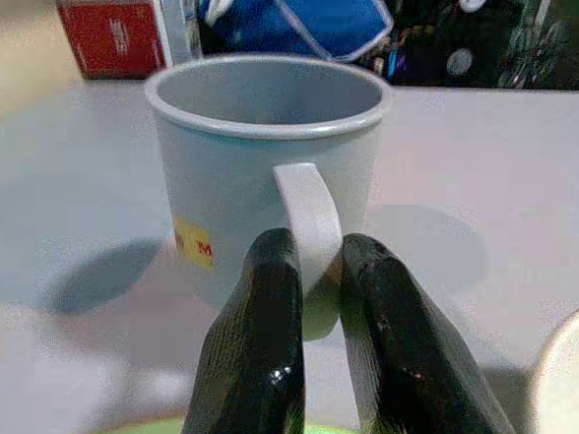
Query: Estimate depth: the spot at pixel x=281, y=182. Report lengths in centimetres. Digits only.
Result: 10.4
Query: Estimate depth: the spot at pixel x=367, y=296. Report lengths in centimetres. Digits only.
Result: 7.0
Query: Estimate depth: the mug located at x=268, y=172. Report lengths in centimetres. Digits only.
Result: 11.1
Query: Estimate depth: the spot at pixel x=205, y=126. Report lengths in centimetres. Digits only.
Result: 10.9
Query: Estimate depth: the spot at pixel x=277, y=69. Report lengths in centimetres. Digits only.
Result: 17.7
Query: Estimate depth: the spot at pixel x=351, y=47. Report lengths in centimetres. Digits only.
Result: 57.7
